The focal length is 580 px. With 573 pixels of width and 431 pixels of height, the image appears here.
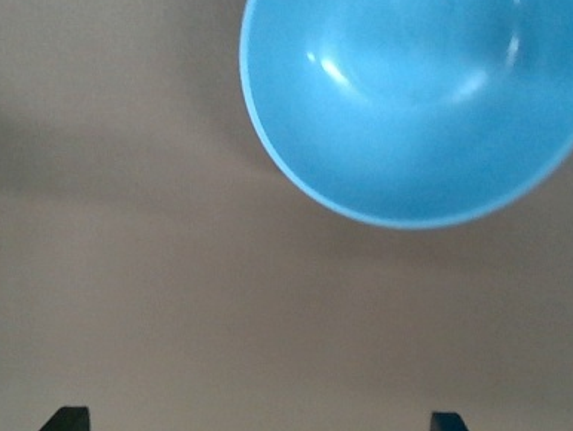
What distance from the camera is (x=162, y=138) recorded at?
28.7cm

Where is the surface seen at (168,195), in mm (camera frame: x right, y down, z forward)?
(-61, -10, 301)

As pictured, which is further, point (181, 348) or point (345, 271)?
point (181, 348)

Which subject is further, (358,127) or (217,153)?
(217,153)

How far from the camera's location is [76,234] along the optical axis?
12.43 inches

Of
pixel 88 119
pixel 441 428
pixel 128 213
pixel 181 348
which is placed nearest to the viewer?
pixel 441 428

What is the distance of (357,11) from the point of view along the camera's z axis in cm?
25.0

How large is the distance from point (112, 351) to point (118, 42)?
0.186m

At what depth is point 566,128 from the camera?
22.2 centimetres

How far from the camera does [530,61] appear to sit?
24.1 cm

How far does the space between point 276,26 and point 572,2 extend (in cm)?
11.2

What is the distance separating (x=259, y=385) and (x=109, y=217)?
139 mm

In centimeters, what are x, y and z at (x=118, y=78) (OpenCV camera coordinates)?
(-8.0, -6.5, 27.5)

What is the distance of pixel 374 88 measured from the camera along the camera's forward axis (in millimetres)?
264

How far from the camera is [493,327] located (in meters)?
0.324

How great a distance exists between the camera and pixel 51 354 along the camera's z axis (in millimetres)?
357

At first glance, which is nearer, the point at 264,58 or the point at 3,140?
the point at 264,58

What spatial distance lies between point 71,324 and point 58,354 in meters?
0.027

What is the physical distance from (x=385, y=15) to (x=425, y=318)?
0.167 m

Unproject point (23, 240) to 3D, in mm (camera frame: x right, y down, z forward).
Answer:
(-146, 14, 320)

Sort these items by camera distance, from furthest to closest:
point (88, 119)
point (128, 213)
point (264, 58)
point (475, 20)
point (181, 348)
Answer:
point (181, 348) > point (128, 213) > point (88, 119) > point (475, 20) > point (264, 58)

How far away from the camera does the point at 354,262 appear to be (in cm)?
31.2

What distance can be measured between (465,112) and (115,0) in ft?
0.540
